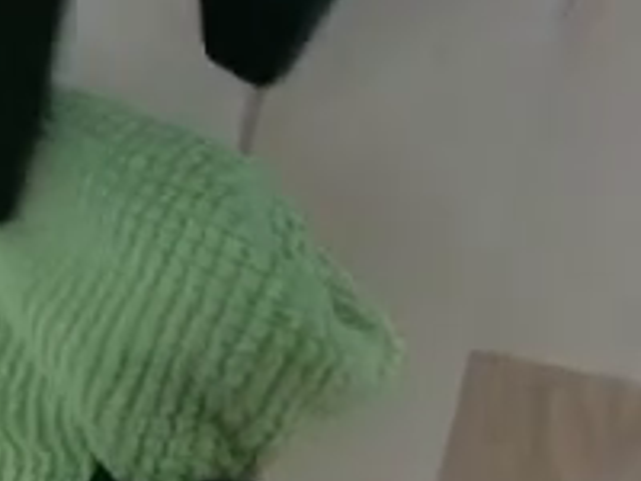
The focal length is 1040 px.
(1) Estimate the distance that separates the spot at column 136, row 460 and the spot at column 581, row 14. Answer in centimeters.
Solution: Roughly 11 cm.
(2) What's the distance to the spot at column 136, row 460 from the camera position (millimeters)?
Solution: Its depth is about 99 mm.
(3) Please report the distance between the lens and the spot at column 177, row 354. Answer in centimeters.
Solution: Somewhere near 10 cm.
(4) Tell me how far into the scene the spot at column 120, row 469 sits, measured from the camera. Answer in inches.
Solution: About 4 in from the camera.
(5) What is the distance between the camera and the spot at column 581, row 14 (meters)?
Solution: Somewhere near 0.18 m.
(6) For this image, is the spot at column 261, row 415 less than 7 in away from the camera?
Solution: Yes.
